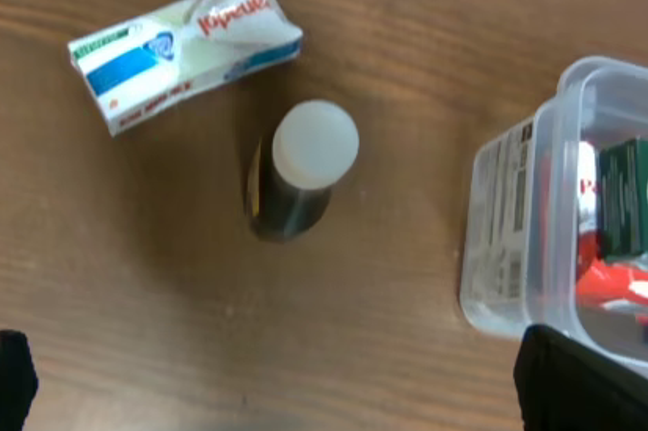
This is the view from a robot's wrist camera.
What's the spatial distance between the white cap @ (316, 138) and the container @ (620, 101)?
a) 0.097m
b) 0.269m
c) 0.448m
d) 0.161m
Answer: d)
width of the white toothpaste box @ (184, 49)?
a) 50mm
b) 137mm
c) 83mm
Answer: a)
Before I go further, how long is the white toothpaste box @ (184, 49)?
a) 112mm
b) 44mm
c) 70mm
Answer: a)
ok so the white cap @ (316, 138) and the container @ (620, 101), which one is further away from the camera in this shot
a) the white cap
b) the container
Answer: b)
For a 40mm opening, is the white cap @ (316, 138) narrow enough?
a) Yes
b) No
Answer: a)
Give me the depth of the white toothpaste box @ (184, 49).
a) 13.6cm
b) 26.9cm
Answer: b)
